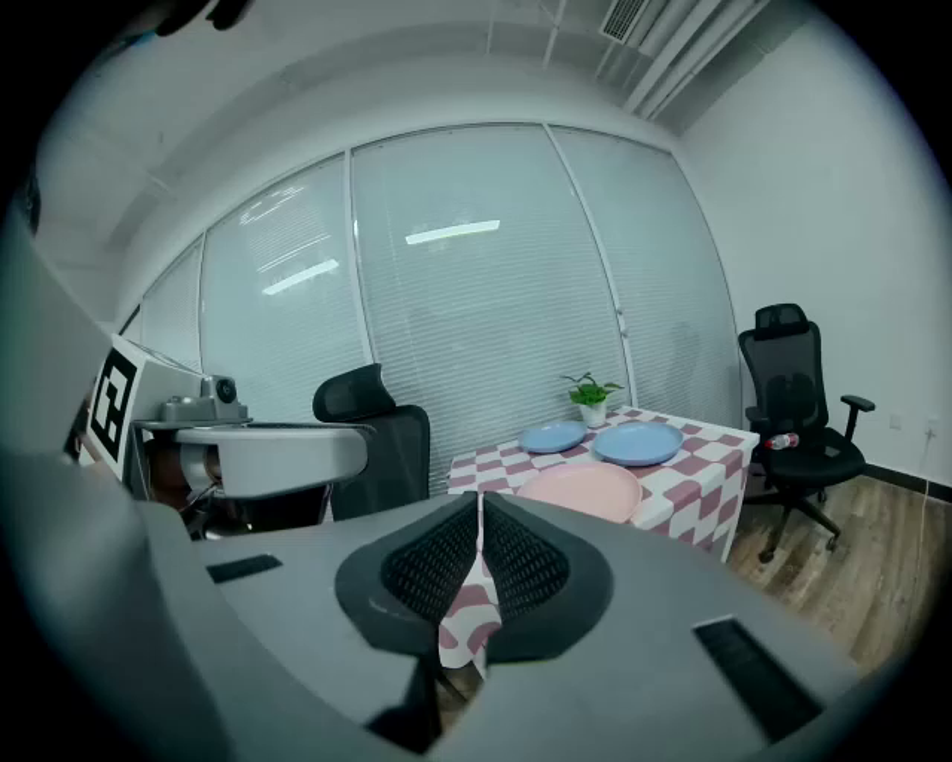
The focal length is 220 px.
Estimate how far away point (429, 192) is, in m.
0.852
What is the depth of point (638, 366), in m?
0.959
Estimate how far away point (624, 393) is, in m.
0.965
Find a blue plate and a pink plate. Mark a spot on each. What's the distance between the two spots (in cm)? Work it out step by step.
Blue plate: pixel (554, 438), depth ≈ 79.1 cm
Pink plate: pixel (603, 490), depth ≈ 43.1 cm
Difference across the image ≈ 3.0 cm
Depth difference = 79.1 − 43.1 = 36.0 cm
Straight-line distance = √(difference across the image² + depth difference²) = √(3.0² + 36.0²) = 36.1 cm
